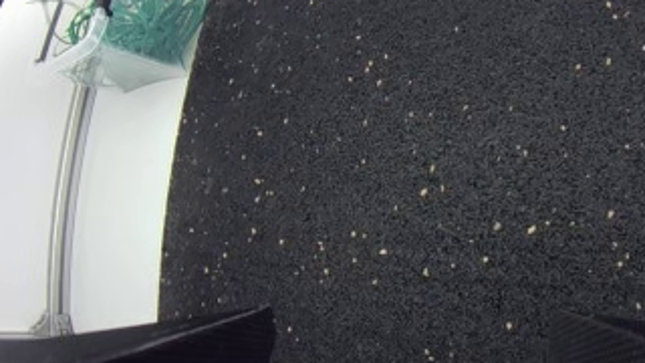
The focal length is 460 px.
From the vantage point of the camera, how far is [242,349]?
0.103 meters

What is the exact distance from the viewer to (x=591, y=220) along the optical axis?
0.275m

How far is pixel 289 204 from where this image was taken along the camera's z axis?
438 millimetres

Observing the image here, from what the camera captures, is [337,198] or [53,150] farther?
[53,150]

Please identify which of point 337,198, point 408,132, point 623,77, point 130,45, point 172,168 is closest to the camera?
point 623,77

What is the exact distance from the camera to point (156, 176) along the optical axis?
609mm

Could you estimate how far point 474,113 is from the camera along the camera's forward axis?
342 millimetres

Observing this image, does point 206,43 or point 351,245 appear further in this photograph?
point 206,43

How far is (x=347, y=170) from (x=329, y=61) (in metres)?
0.114

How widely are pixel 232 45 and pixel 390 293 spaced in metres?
0.353

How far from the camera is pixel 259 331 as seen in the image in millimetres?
112

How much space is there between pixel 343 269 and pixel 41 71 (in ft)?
1.750

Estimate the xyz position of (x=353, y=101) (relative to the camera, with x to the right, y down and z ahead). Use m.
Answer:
(0.027, -0.072, 0.413)

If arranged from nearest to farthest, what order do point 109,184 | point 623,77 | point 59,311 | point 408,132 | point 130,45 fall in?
point 623,77, point 408,132, point 130,45, point 109,184, point 59,311

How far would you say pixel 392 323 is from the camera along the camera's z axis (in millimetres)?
354

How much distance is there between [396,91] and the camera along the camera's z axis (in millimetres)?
388

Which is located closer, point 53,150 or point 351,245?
point 351,245

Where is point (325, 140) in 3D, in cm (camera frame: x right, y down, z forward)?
(0.2, -3.8, 42.4)

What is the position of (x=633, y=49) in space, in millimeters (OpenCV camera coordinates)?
(224, -103, 272)

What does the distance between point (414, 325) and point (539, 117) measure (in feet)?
0.617

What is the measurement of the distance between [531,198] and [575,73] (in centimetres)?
10.2

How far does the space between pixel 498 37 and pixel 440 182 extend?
0.129m

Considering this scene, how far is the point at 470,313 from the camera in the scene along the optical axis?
0.317 metres
